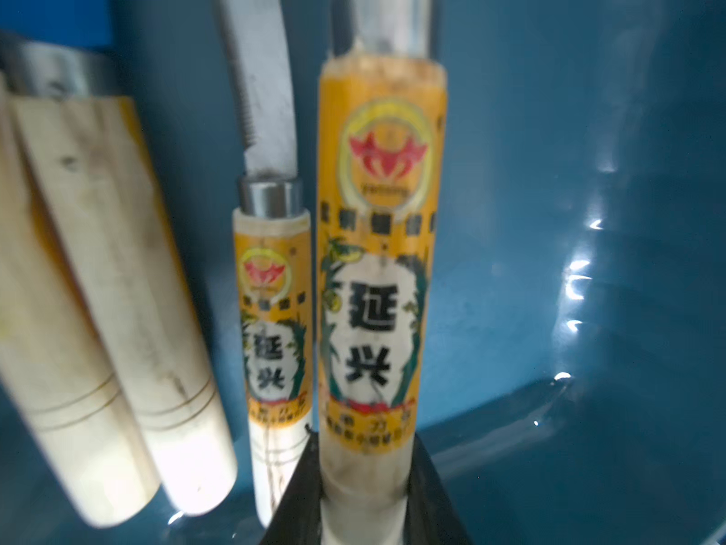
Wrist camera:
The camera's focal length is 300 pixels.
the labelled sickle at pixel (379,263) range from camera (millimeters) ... 50
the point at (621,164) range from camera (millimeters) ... 117
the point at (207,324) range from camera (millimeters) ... 105
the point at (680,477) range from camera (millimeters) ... 125
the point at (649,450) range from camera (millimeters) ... 135
